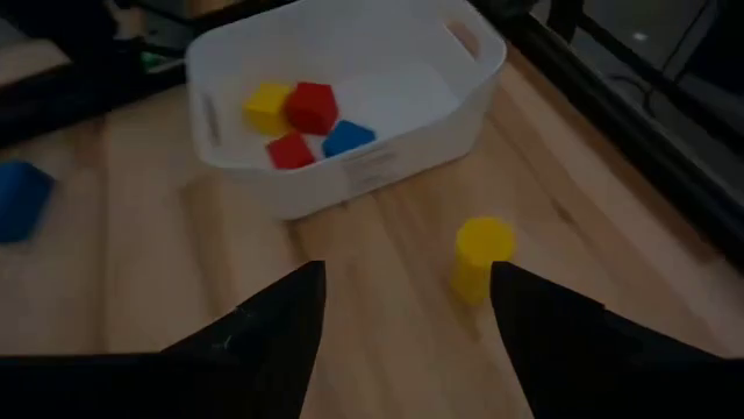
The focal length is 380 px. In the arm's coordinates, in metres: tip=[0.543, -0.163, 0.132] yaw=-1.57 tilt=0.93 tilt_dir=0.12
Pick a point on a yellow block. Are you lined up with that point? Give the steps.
Yellow block: pixel (484, 244)
Where the gripper would land if it went straight down: (430, 362)
Gap right in the image ≈ 0.032 m
Gap up in the image ≈ 0.044 m
Image right, in the arm's axes = (cos(yaw), sin(yaw)) = (cos(-1.57), sin(-1.57)) = (0.001, -1.000)
Image up, in the arm's axes = (-sin(yaw), cos(yaw)) = (1.000, 0.001)
Move = gap right × image right + gap up × image up = 0.032 × (0.001, -1.000) + 0.044 × (1.000, 0.001) = (0.044, -0.032) m
Goal = tip + move = (0.543, -0.163) + (0.044, -0.032) = (0.587, -0.195) m
Distance to move = √(0.044² + (-0.032)²) = 0.054 m
Lined up (within 0.02 m)? 0.054 ≥ 0.02, so no
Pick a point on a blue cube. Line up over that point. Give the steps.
Blue cube: pixel (27, 182)
Where the gripper would land if it went straight down: (430, 362)
Gap right in the image ≈ -0.320 m
Gap up in the image ≈ 0.142 m
Image right, in the arm's axes = (cos(yaw), sin(yaw)) = (cos(-1.57), sin(-1.57)) = (0.001, -1.000)
Image up, in the arm's axes = (-sin(yaw), cos(yaw)) = (1.000, 0.001)
Move = gap right × image right + gap up × image up = -0.320 × (0.001, -1.000) + 0.142 × (1.000, 0.001) = (0.142, 0.320) m
Goal = tip + move = (0.543, -0.163) + (0.142, 0.320) = (0.685, 0.157) m
Distance to move = √(0.142² + 0.320²) = 0.350 m
Lined up before moving (within 0.02 m)? 0.350 ≥ 0.02, so no
